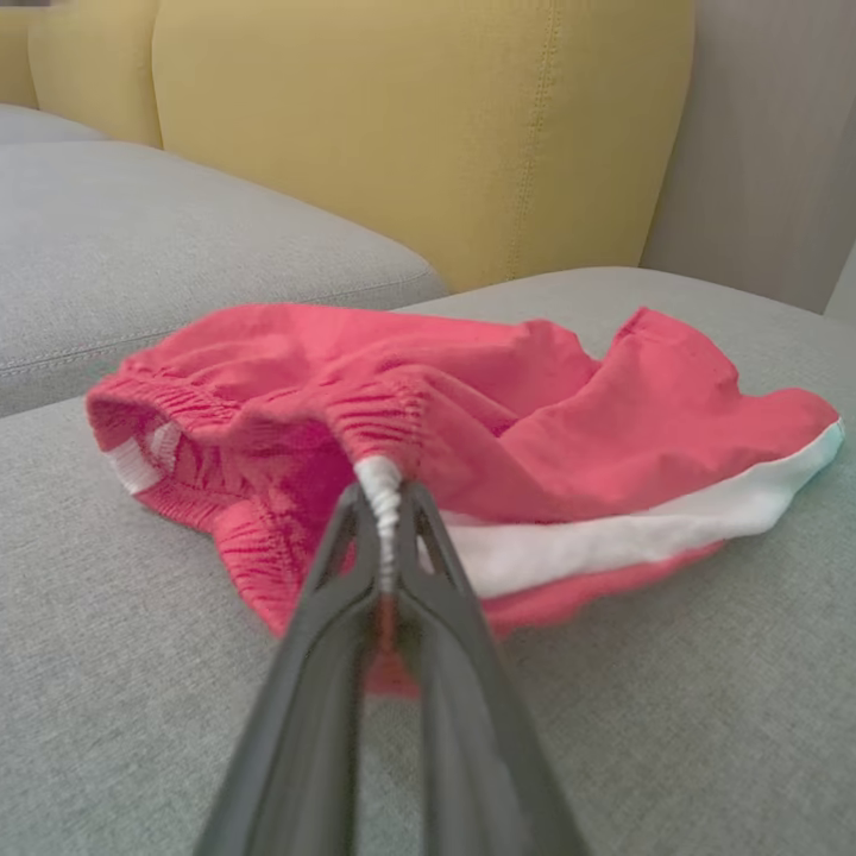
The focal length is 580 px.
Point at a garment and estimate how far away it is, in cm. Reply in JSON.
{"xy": [565, 432], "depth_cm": 21.5}
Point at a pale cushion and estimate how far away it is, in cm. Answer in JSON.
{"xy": [57, 247], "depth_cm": 55.2}
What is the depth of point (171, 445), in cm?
21.5
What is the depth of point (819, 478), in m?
0.26
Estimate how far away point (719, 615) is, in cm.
19.1
